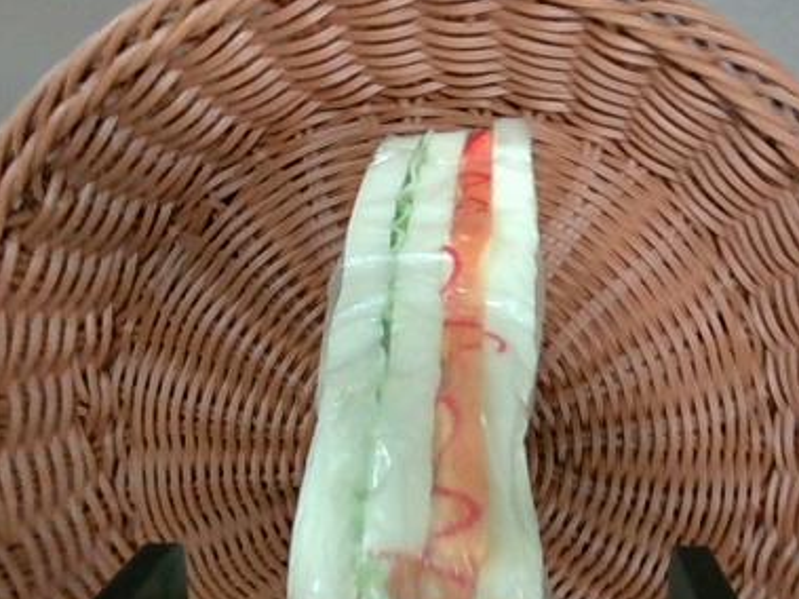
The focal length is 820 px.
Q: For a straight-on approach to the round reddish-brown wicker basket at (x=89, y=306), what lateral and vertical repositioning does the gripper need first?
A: Left by 11.8 centimetres, up by 3.2 centimetres
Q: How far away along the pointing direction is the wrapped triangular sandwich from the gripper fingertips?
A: Approx. 1.0 centimetres
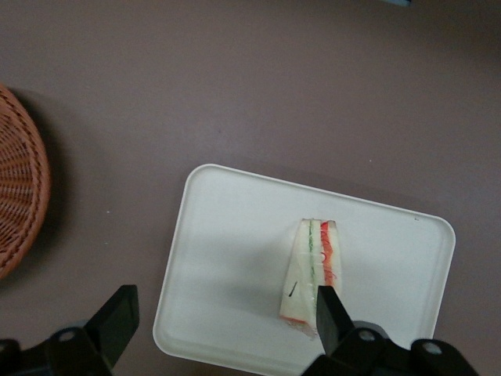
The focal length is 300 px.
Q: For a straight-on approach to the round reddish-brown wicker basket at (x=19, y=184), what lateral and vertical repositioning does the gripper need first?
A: Left by 29.1 centimetres, up by 2.3 centimetres
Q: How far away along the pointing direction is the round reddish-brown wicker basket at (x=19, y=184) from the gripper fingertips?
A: Approx. 24.0 centimetres
